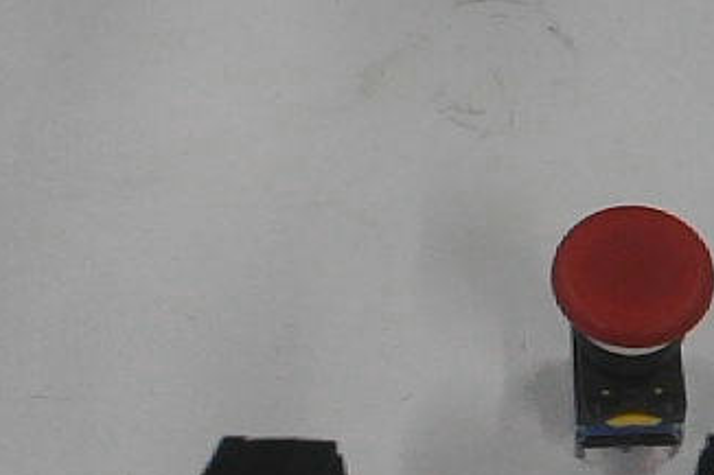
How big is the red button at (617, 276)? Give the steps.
True span ≈ 3.7 cm
Edges: (553, 276), (712, 276)
Span in pixels = 712 - 553 = 159 px
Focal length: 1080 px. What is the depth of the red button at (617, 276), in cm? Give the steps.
Distance from the camera = focal length × true span / span in pixels = 1080 × 3.7 / 159 = 25.1 cm
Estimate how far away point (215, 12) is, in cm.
40.3
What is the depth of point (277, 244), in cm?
34.9
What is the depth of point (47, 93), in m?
0.384
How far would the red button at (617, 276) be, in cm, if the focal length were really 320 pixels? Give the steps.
Distance from the camera = focal length × true span / span in pixels = 320 × 3.7 / 159 = 7.4 cm
